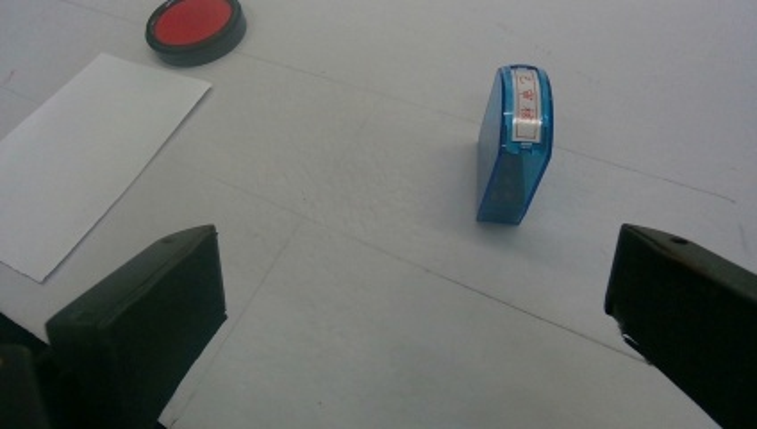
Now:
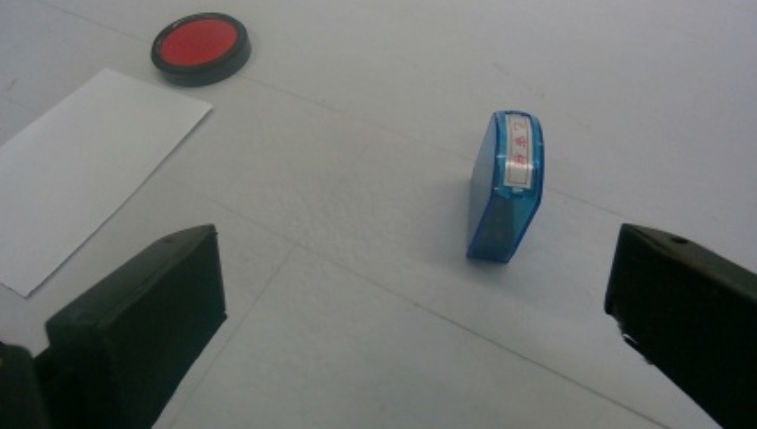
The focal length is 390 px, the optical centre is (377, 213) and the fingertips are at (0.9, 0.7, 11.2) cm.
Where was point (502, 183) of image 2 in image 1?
[510, 139]
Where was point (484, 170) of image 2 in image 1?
[491, 131]
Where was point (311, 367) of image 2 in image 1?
[324, 336]
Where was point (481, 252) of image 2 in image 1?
[491, 215]
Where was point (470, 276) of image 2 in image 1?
[481, 239]
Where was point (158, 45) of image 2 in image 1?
[152, 25]
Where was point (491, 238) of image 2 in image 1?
[501, 200]
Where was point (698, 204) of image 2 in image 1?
[717, 155]
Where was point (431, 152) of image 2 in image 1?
[435, 118]
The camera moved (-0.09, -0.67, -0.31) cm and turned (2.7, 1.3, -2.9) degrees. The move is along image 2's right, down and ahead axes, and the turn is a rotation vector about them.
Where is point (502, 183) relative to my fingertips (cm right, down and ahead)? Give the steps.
Match in image 1: (510, 139)
Lens distortion: small
Corrected for the turn = (510, 139) rotated by (-2.7, -1.3, 2.9) degrees = (502, 165)
Disparity in y = 165 − 183 = -18 px
Pixels from centre = 165 − 213 = -48 px
Depth = (focal length × move down − pixels from centre × move ahead) / disparity = (390 × (-0.67) − (-48) × (-0.31)) / (-18) = (-261.3 − 14.88) / (-18) = -276.18 / (-18) = 15.3 cm
Right of the camera = (x − centre x) × depth / focal length = (502 − 377) × 15.3 / 390 = 4.9 cm
Down from the camera = (y − centre y) × depth / focal length = (183 − 213) × 15.3 / 390 = -1.2 cm
From the fingertips = (right, down, depth) − fingertips = (4.9, -1.2, 15.3) − (0.9, 0.7, 11.2) = (4.0, -1.9, 4.1) cm
Between the fingers? no
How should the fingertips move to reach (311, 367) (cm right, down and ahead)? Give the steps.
Match in image 1: (324, 336)
Lens distortion: small
Corrected for the turn = (324, 336) rotated by (-2.7, -1.3, 2.9) degrees = (307, 354)
Disparity in y = 354 − 367 = -13 px
Pixels from centre = 354 − 213 = 141 px
Depth = (focal length × move down − pixels from centre × move ahead) / disparity = (390 × (-0.67) − 141 × (-0.31)) / (-13) = (-261.3 − (-43.71)) / (-13) = -217.59 / (-13) = 16.7 cm
Right of the camera = (x − centre x) × depth / focal length = (311 − 377) × 16.7 / 390 = -2.8 cm
Down from the camera = (y − centre y) × depth / focal length = (367 − 213) × 16.7 / 390 = 6.6 cm
From the fingertips = (right, down, depth) − fingertips = (-2.8, 6.6, 16.7) − (0.9, 0.7, 11.2) = (-3.7, 5.9, 5.5) cm
Between the fingers? no
